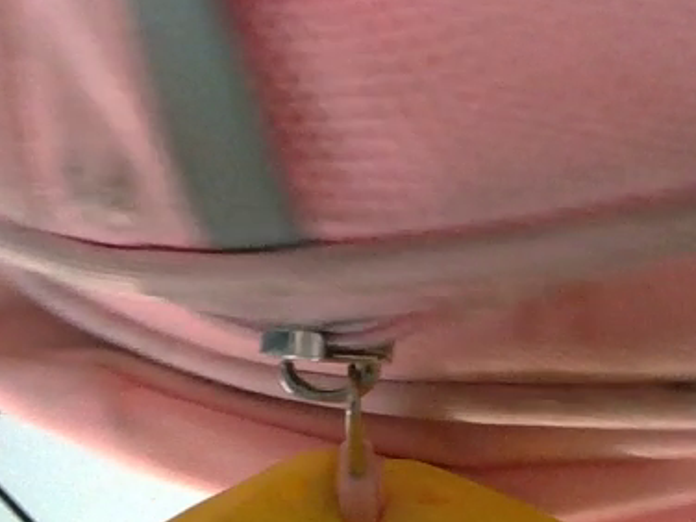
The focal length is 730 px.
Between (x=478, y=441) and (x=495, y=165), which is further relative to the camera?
(x=478, y=441)

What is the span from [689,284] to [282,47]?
0.179ft

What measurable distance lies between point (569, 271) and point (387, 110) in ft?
0.082

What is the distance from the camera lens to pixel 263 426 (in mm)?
116

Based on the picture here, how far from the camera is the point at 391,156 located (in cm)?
7.6

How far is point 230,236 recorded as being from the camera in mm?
81

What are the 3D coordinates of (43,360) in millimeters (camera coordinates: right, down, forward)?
(-52, 17, 124)

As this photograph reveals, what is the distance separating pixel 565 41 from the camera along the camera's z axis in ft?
0.237

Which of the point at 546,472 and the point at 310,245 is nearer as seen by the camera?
the point at 310,245

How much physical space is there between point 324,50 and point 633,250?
38 millimetres

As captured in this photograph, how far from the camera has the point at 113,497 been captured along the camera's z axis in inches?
8.21

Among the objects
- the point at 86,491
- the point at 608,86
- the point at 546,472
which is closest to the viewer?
the point at 608,86

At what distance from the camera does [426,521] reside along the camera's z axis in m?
0.075

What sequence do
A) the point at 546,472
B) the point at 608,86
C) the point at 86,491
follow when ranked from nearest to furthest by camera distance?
the point at 608,86 < the point at 546,472 < the point at 86,491

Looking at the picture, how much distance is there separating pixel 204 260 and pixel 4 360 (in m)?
0.063

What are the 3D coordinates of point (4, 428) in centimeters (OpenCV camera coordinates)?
(-10.3, 5.0, 22.1)

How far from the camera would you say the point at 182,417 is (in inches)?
4.68

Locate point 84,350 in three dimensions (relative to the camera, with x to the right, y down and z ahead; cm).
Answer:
(-4.4, 1.5, 12.4)

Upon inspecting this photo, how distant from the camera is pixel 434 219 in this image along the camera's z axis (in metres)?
0.077

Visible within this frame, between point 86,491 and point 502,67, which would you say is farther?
point 86,491

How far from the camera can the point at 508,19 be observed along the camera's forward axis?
72mm

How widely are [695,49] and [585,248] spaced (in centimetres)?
2.3
